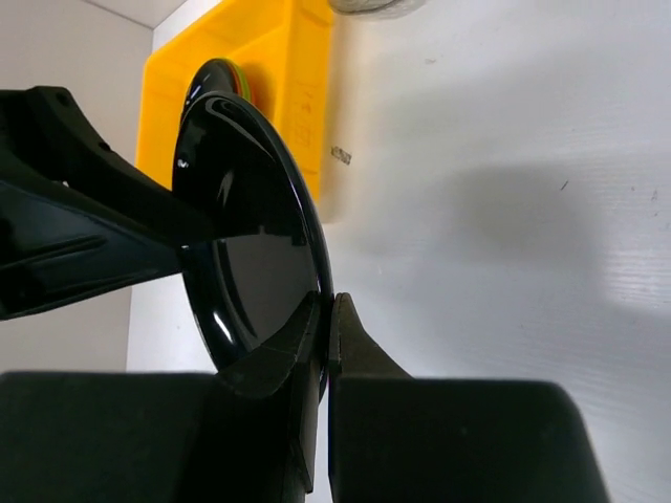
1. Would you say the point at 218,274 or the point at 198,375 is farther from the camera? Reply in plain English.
It would be the point at 218,274.
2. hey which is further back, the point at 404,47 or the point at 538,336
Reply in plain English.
the point at 404,47
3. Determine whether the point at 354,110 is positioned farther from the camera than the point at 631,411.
yes
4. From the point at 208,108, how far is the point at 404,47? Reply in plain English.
Roughly 228mm in a straight line.
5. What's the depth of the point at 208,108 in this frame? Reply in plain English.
181mm or so.
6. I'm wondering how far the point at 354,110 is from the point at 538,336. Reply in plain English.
Close to 250mm.
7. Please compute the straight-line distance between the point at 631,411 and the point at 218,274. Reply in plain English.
My estimate is 236mm.
